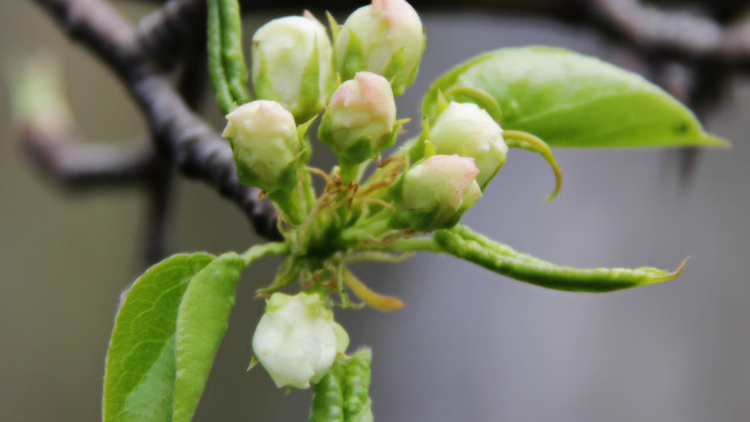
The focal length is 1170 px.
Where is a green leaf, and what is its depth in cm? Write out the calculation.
Pixel: (573, 101)
Opposite edges: (443, 75), (726, 143)
Size in the image = √((726 - 443)² + (143 - 75)²) = 291 px
Actual size ≈ 3.0 cm
Distance = focal length × actual size / size in the image = 1170 × 3.0 / 291 = 12.1 cm
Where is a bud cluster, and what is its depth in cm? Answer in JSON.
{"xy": [354, 138], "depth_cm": 10.3}
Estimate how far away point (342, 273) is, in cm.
11.1
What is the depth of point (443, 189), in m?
0.100
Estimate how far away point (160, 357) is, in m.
0.104
